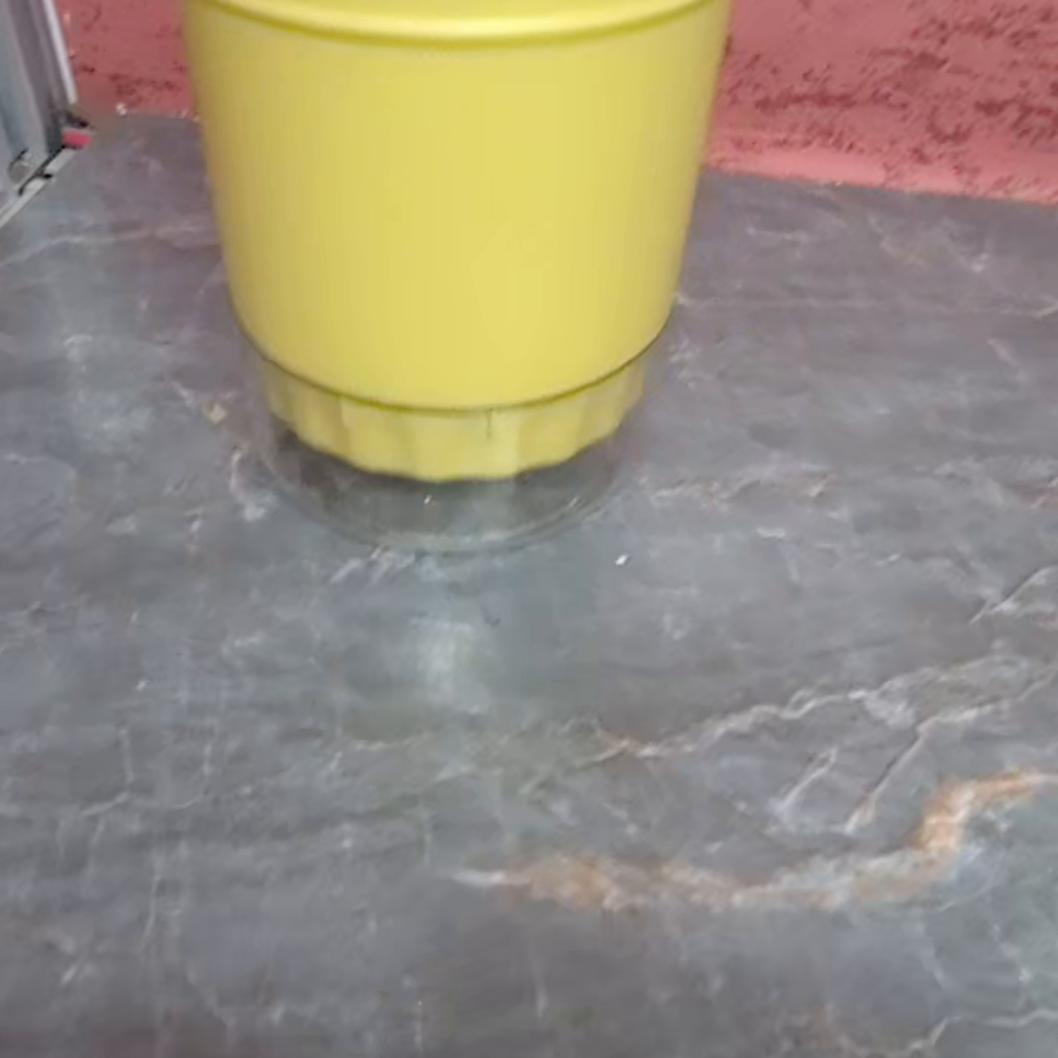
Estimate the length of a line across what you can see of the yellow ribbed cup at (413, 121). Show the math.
True size ≈ 10.0 cm
Edges: (199, 121), (711, 121)
Apparent size = 711 − 199 = 512 px
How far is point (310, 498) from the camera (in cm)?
25.2
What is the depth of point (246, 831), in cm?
19.4
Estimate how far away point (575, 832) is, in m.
0.195
